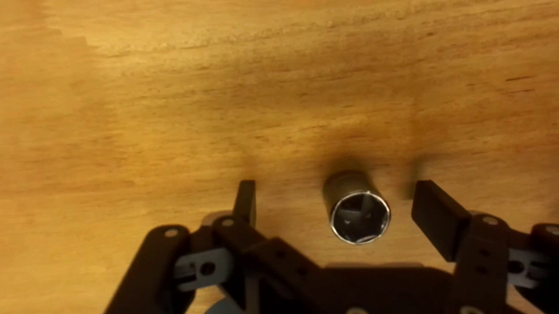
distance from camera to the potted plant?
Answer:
I can't spot any potted plant.
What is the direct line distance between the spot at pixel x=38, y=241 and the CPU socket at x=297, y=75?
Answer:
I can't find the CPU socket in this picture.
